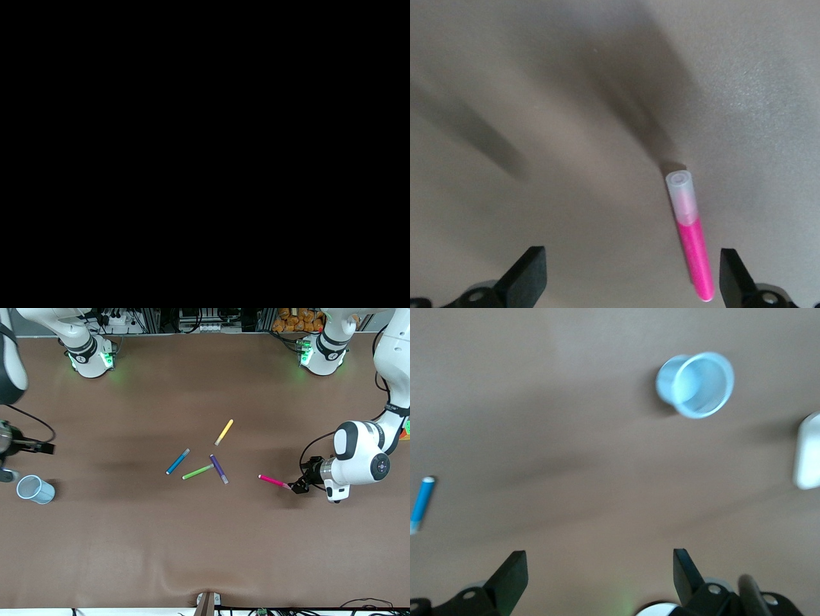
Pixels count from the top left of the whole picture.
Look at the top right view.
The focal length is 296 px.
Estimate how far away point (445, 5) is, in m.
0.131
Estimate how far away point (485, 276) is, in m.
0.244
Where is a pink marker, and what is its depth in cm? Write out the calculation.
Position in the image: (691, 242)
Endpoints: (679, 238), (702, 234)
Size in the image = √((702 − 679)² + (238 − 234)²) = 23 px
Real size ≈ 1.7 cm
Depth = focal length × real size / size in the image = 296 × 1.7 / 23 = 21.9 cm
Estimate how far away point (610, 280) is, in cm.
25.1
